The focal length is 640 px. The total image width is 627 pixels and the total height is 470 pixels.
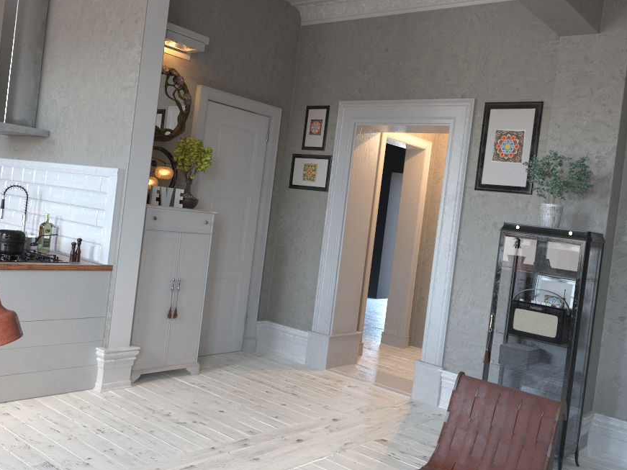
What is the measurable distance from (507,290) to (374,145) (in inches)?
91.1

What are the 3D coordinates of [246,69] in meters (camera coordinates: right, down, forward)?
(-0.59, -1.47, 5.67)

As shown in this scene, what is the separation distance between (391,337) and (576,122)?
11.9 feet

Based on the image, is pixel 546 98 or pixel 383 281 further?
pixel 383 281

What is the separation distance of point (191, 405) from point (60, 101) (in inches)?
100

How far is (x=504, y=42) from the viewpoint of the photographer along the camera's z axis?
15.5 ft

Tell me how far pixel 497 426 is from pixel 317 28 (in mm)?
4304

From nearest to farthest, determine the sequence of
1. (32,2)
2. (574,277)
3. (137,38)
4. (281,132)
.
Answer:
(574,277)
(137,38)
(32,2)
(281,132)

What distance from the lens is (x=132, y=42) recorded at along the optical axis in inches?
174

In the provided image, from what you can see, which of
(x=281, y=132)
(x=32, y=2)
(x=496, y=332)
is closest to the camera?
(x=496, y=332)

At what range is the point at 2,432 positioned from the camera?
3542 millimetres

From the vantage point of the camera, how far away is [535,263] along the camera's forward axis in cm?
386

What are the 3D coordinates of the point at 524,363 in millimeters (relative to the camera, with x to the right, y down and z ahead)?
(1300, 794, 3880)

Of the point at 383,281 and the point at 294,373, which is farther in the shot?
the point at 383,281

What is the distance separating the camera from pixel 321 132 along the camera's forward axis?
5872 mm

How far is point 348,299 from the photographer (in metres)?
5.81

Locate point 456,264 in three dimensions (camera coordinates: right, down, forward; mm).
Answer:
(1107, 229, 4906)

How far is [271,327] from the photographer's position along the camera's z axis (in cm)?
611

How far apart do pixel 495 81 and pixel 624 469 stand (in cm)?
283

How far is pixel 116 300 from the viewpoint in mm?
4439

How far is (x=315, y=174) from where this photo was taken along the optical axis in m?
5.89

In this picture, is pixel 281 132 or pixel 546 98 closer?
pixel 546 98

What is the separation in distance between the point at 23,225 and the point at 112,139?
1123 mm
